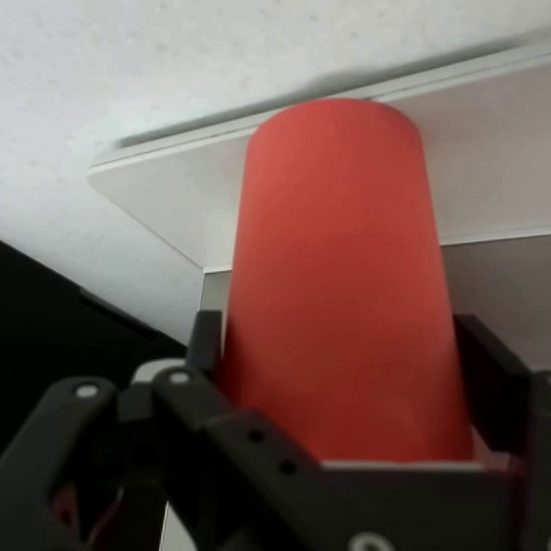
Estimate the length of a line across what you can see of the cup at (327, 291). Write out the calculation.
True span ~ 6.3 cm
Endpoints: (227, 308), (444, 272)
Apparent span = sqrt((444 - 227)**2 + (308 - 272)**2) = 220 px
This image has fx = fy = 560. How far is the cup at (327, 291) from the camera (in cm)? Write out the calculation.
Distance from the camera = focal length * true span / apparent span = 560 * 6.3 / 220 = 16.0 cm
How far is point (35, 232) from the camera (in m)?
0.34
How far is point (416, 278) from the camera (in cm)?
15.2
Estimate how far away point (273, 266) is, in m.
0.15
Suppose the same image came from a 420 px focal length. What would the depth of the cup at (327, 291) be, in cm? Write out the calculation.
Distance from the camera = focal length * true span / apparent span = 420 * 6.3 / 220 = 12.0 cm
